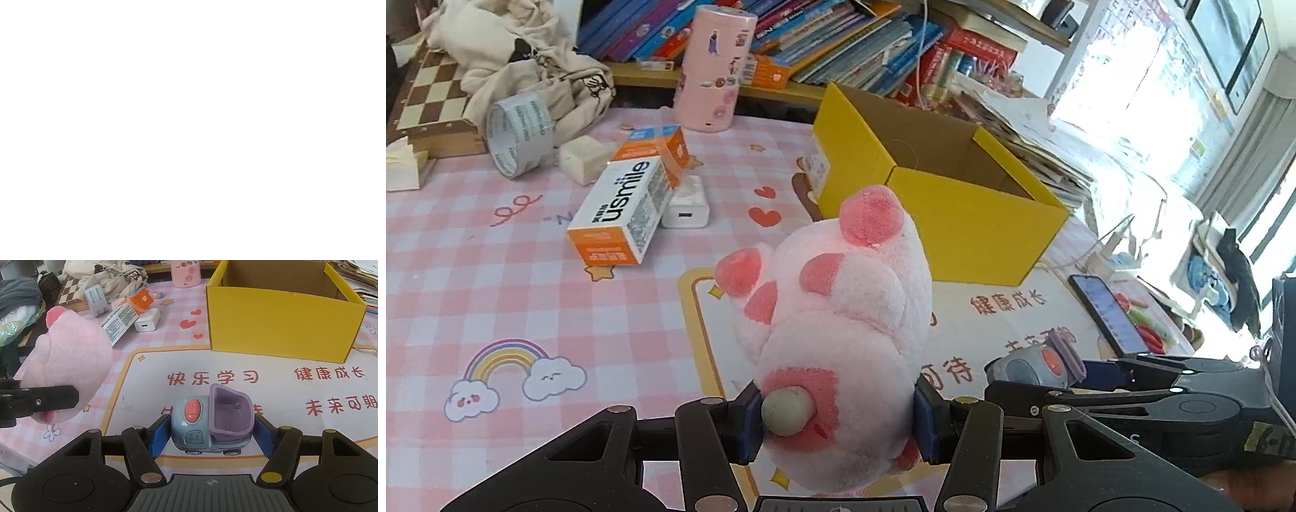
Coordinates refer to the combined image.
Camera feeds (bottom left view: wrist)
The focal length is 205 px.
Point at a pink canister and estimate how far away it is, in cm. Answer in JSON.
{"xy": [185, 261], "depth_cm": 49.5}
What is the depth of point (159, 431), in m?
0.110
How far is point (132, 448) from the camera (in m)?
0.075
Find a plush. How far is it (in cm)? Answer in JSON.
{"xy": [67, 352], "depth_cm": 13.2}
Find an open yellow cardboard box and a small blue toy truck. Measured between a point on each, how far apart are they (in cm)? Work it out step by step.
Open yellow cardboard box: pixel (283, 324), depth ~ 27.7 cm
Small blue toy truck: pixel (206, 423), depth ~ 11.8 cm
Gap across the image ~ 14.5 cm
Depth gap = 27.7 - 11.8 = 15.9 cm
Distance = sqrt(gap across the image**2 + depth gap**2) = sqrt(14.5**2 + 15.9**2) = 21.5 cm
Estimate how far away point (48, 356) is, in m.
0.124
